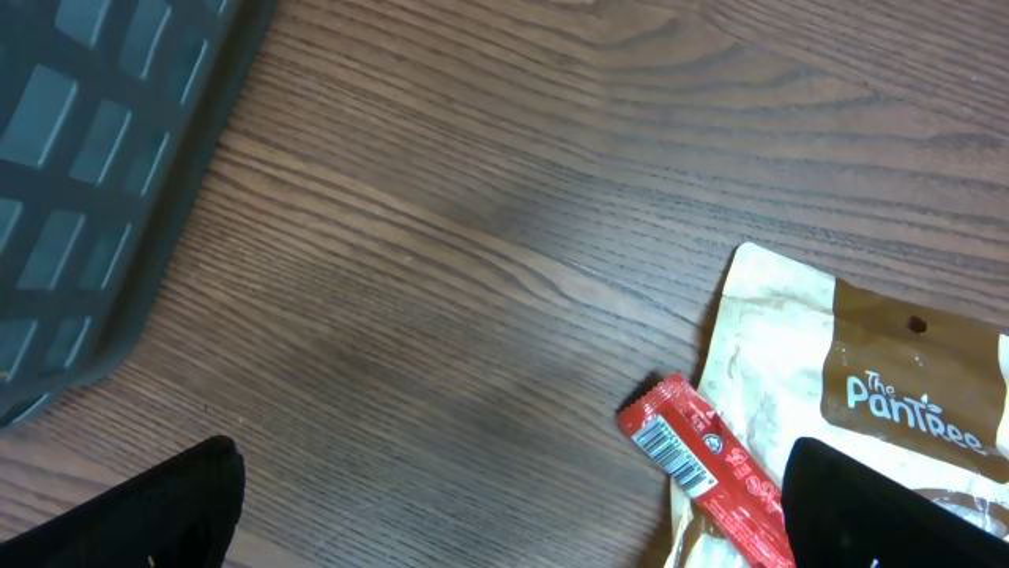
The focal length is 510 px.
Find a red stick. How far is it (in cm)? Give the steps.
Position in the image: (703, 464)
Opposite edges: (694, 502), (748, 451)
Span in the image = sqrt((748 - 694)^2 + (502 - 451)^2) = 74 px
Physical span ≈ 2.9 cm
Depth = focal length * physical span / span in the image = 510 * 2.9 / 74 = 20.0 cm
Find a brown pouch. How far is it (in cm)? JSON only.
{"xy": [883, 379], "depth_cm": 19.9}
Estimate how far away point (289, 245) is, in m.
0.23
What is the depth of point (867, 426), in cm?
19.2
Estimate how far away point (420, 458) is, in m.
0.22
